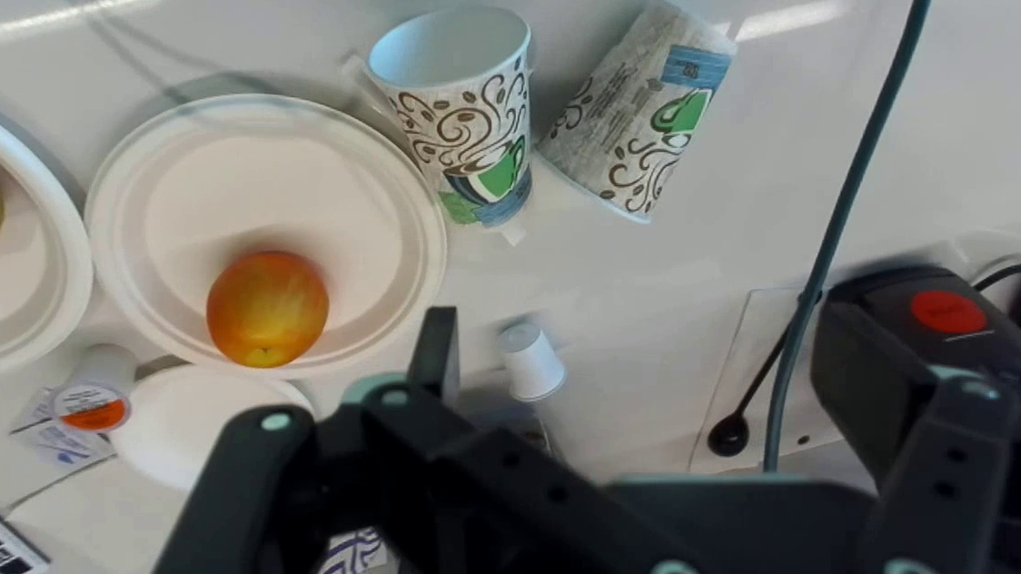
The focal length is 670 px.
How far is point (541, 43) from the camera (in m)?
0.41
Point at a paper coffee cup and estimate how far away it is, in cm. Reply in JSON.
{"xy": [618, 139], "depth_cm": 37.5}
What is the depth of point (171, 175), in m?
0.41
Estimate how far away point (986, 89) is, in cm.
49.4
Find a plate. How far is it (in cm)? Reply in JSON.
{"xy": [251, 173], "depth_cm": 42.2}
